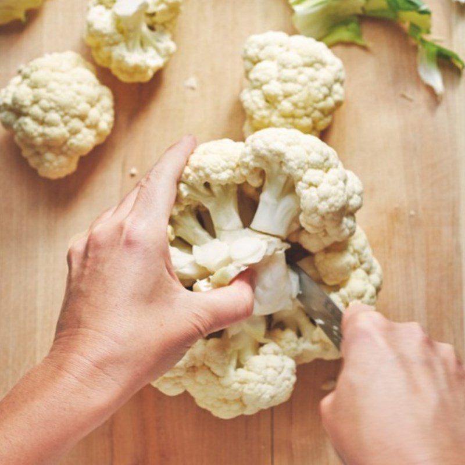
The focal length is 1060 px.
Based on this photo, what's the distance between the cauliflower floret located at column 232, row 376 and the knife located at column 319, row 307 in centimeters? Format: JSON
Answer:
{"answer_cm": 7.1}
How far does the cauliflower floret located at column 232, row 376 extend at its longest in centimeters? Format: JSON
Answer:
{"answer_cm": 8.9}
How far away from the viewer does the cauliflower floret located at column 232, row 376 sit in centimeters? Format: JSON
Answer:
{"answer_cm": 66.8}
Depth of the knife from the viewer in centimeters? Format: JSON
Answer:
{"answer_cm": 65.8}
